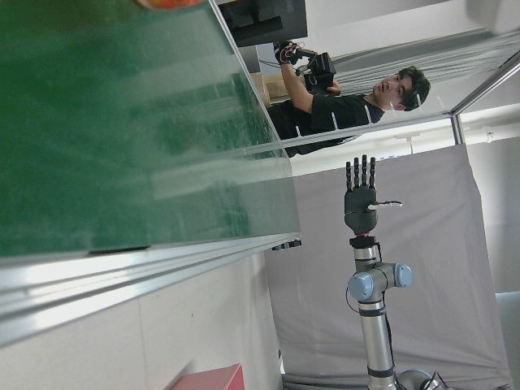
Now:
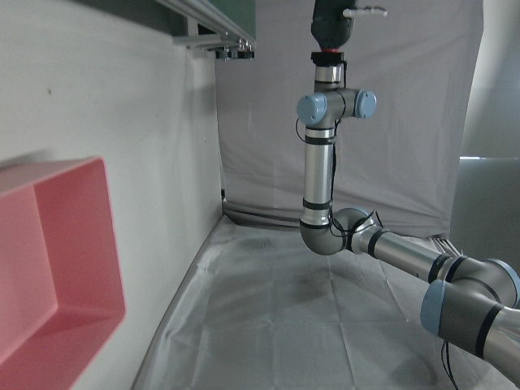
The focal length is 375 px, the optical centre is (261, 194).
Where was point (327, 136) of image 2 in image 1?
[378, 307]
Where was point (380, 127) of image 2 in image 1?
[416, 286]
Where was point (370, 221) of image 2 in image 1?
[434, 383]
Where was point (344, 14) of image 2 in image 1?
[369, 208]
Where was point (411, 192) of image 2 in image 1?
[461, 344]
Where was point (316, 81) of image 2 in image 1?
[356, 259]
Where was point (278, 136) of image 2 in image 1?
[326, 304]
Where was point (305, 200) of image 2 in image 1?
[369, 368]
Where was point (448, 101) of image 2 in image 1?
[470, 257]
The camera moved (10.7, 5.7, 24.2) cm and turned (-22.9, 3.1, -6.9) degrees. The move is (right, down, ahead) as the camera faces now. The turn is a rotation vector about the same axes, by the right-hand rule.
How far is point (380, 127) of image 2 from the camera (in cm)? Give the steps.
Match in image 1: (416, 286)
Lens distortion: small
Corrected for the turn = (416, 286) rotated by (22.9, -3.1, 6.9) degrees = (386, 150)
Shift in y = 150 - 127 = 23 px
Pixels from centre = 150 - 194 = -44 px
Depth = (focal length × move down - pixels from centre × move ahead) / shift = (375 × 5.7 - (-44) × 24.2) / 23 = (2137.5 - (-1064.8)) / 23 = 3202.3 / 23 = 139.2 cm
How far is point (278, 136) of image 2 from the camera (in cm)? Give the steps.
Match in image 1: (326, 304)
Lens distortion: small
Corrected for the turn = (326, 304) rotated by (22.9, -3.1, 6.9) degrees = (299, 156)
Shift in x = 299 - 278 = 21 px
Pixels from centre = 299 - 261 = 38 px
Depth = (focal length × move right - pixels from centre × move ahead) / shift = (375 × 10.7 - 38 × 24.2) / 21 = (4012.5 - 919.6) / 21 = 3092.9 / 21 = 147.3 cm
